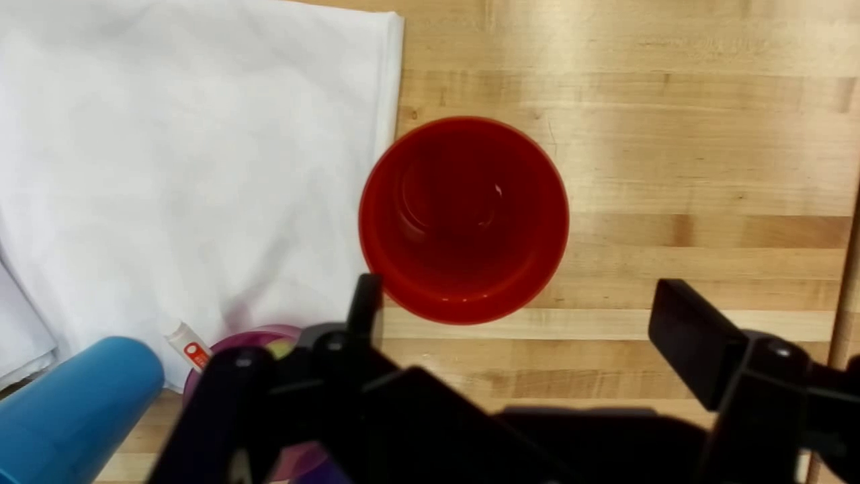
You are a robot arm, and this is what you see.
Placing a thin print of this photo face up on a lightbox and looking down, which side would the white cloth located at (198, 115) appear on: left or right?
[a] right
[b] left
b

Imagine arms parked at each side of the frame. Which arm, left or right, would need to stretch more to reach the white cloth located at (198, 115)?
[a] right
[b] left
a

